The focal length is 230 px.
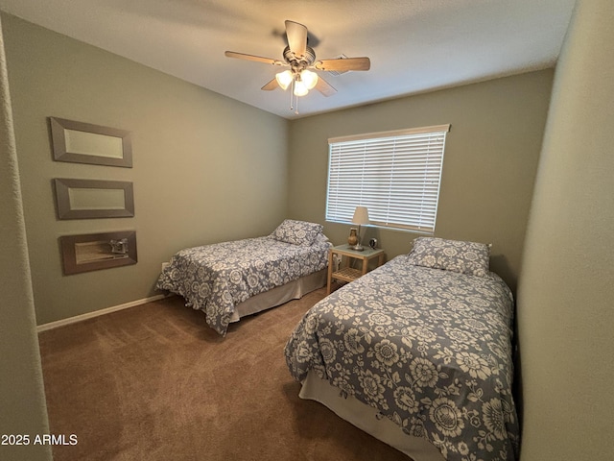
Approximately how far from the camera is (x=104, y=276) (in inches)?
93.1

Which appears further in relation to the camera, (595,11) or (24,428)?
(595,11)

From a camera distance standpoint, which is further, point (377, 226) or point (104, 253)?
point (377, 226)

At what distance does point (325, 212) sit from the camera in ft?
12.0

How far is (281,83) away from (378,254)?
7.19 ft

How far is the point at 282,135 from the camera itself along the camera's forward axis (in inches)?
150

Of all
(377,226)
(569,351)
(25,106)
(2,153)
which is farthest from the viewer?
(377,226)

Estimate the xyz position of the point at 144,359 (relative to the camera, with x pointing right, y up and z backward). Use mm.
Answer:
(-1260, -1000, -1812)

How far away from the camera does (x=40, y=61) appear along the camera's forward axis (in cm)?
188

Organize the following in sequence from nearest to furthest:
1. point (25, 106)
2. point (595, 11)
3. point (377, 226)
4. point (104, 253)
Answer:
point (595, 11)
point (25, 106)
point (104, 253)
point (377, 226)

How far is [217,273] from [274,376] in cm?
100

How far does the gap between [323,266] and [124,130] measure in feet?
8.81

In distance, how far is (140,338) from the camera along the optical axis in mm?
2055

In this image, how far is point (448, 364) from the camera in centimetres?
104

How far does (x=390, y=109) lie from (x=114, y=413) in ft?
12.2

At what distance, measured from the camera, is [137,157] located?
7.97 ft

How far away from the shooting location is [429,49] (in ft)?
6.23

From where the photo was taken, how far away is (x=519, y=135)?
219 cm

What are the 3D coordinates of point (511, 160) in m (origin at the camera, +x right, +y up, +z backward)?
(1.96, 0.67, -2.24)

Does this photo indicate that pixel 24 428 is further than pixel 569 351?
No

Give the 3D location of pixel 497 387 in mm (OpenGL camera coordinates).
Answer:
(783, -645, -961)

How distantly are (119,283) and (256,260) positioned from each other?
1466 mm

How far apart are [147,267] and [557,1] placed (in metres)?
3.92
